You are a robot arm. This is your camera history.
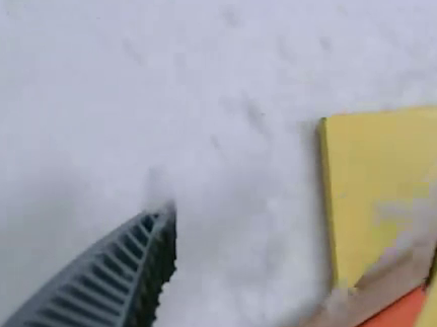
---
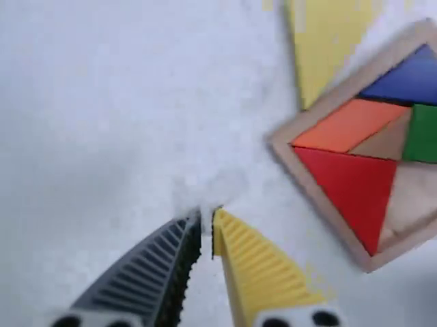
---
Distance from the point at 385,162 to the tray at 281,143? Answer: 5.7 centimetres.
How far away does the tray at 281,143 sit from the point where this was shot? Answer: 16.6 centimetres.
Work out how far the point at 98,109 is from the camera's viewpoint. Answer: 16.9 centimetres.
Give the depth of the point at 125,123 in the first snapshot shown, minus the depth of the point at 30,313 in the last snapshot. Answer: -10.1 centimetres.
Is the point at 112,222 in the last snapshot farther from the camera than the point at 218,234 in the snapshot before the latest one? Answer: Yes.
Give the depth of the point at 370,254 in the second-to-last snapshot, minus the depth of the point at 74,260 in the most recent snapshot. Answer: -7.6 centimetres.
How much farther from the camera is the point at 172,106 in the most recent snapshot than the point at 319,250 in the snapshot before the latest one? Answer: 2.6 centimetres.
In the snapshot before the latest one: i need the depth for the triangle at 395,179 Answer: 14.0 centimetres.
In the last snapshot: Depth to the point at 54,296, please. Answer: 23.0 centimetres.
